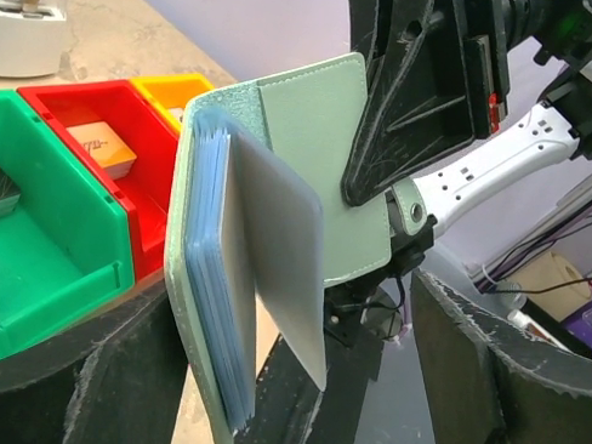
Input: how far is the surface at [427, 187] from the surface at [182, 194] in real life
A rough figure will do.
Output: approx 45cm
Input: Determine whether the surface at [427, 187] is positioned farther from the camera than the surface at [182, 194]. True or false?
Output: True.
Input: Along the viewing direction, how far away is the surface at [550, 203]? A rough figure will do.
Output: The depth is 77cm.
Input: Find the depth of the surface at [349, 193]. A rough figure will do.
Output: Around 20cm.
Input: Work out whether the surface at [100, 366] or the surface at [26, 301] is the more distant one.
Output: The surface at [26, 301], I'd say.
Input: camera to the surface at [521, 415] distance pls
A rough figure will do.
Output: The surface at [521, 415] sits about 7cm away.
